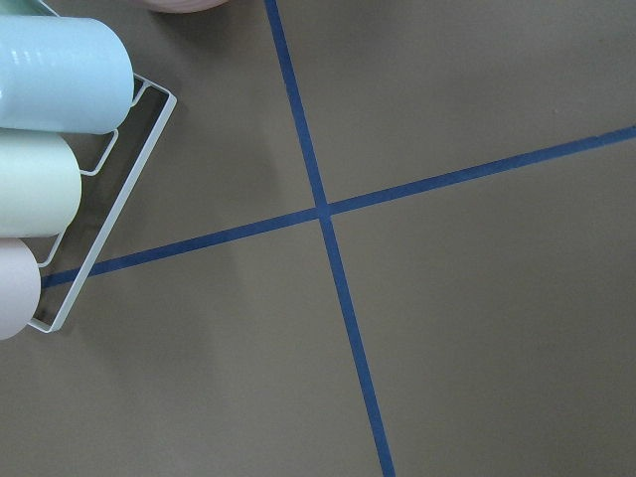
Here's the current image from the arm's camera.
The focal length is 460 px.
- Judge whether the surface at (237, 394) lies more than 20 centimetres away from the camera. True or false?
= true
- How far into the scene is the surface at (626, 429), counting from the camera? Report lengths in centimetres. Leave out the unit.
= 37.3
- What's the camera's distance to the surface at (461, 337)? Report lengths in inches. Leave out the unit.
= 15.1
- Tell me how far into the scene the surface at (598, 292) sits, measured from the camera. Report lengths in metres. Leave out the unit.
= 0.378
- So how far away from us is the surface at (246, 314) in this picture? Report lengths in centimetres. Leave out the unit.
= 39.2
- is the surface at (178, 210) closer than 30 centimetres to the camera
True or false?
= false
